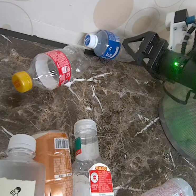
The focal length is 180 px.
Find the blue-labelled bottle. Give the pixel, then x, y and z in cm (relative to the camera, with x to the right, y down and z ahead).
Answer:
(105,45), at (1.9, -12.2, 46.7)

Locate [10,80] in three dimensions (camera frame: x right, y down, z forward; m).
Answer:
(-0.153, -0.027, 0.313)

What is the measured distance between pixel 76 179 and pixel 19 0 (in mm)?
333

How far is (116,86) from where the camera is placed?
1.590ft

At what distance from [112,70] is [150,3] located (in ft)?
0.592

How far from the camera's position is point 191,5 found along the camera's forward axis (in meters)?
0.529

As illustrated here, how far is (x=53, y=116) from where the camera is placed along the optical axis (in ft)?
1.070

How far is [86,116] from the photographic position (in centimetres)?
37.2

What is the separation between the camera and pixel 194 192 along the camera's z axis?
0.455 m

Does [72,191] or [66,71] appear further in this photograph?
[66,71]

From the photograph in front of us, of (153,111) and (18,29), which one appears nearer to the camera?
(18,29)

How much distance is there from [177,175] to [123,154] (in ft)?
0.596

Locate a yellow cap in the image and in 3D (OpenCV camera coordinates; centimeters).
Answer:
(22, 82), at (-11.6, -2.1, 27.6)

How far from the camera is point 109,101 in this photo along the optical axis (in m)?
0.436

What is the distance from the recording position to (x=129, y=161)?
0.379 m

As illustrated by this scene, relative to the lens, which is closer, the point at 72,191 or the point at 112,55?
the point at 72,191

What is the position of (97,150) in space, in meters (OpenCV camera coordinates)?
(-0.001, 0.082, 0.287)

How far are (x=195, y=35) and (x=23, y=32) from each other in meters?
0.391

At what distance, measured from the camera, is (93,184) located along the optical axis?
0.237 meters
